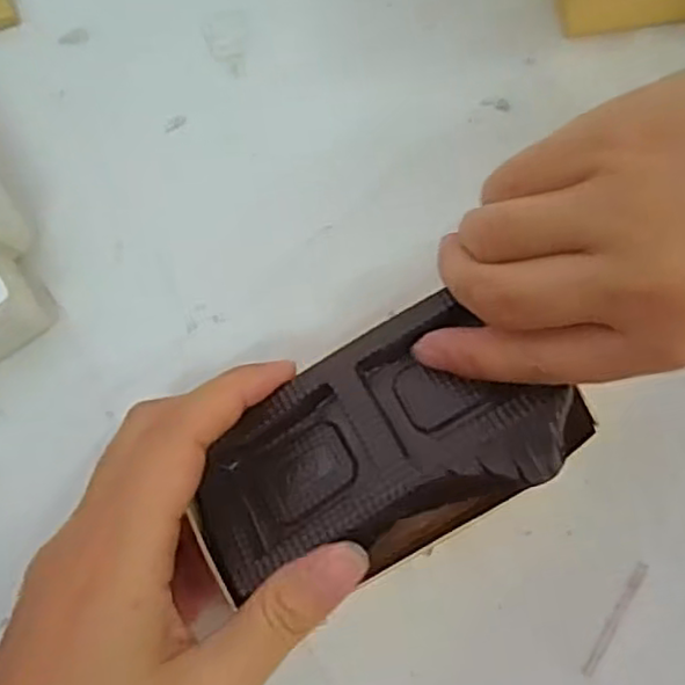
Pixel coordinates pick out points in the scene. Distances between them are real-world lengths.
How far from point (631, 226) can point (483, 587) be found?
132mm

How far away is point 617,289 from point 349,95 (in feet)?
0.536

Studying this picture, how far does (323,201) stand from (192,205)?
0.047 metres

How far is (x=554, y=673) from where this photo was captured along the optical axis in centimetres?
23.1

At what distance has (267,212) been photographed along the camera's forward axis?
0.291m

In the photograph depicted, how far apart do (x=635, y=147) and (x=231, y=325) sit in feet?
0.519

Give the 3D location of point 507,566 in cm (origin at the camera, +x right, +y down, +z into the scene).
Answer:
(5.4, 7.3, 24.4)

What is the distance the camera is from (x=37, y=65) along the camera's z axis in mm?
321

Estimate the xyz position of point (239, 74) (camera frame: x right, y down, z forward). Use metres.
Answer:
(-0.035, -0.100, 0.308)

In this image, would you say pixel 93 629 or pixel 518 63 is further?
pixel 518 63

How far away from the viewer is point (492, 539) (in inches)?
9.73

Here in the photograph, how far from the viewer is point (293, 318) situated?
0.281m

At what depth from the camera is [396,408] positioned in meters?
0.224

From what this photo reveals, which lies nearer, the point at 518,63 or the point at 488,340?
the point at 488,340

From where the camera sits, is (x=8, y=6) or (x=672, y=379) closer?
(x=672, y=379)

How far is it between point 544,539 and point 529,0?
0.200 meters

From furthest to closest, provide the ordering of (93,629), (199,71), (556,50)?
(199,71) > (556,50) > (93,629)

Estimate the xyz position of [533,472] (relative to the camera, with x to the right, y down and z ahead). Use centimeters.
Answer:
(5.5, 3.7, 21.3)

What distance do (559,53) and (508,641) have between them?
0.690 ft

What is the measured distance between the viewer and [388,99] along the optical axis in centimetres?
29.7

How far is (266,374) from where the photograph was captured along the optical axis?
232mm

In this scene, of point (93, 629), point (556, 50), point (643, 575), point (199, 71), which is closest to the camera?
point (93, 629)

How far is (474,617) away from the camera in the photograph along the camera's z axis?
0.242 metres
